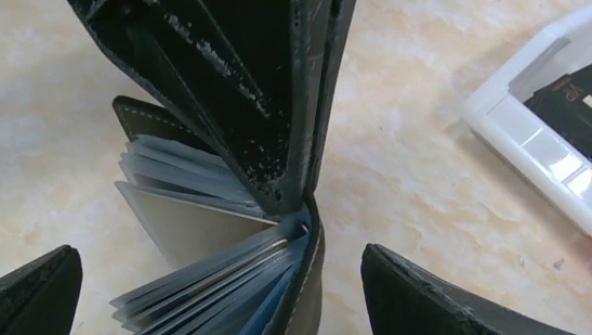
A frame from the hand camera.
how much further is point (513, 2) than point (52, 112) from the cam
A: 7.7 inches
B: 13.2 inches
Answer: A: 7.7 inches
Measure how far point (554, 142) and point (120, 290) are from each other.
A: 10.4 inches
B: 40.0 inches
C: 20.4 inches
Answer: A: 10.4 inches
Need to know how much deeper point (524, 16) is than point (554, 142).
A: 2.8 inches
B: 6.2 inches
Answer: B: 6.2 inches
distance camera point (86, 88)
A: 2.1 inches
B: 11.3 inches
C: 3.7 inches
D: 6.4 inches
Answer: B: 11.3 inches
What's the distance between point (86, 88) and point (116, 208)?
A: 3.6 inches
B: 10.0 inches
C: 2.1 inches
D: 6.0 inches
Answer: A: 3.6 inches
I want to know how far point (116, 208) is from the camera.
A: 6.3 inches
B: 15.2 inches
C: 9.8 inches
Answer: C: 9.8 inches
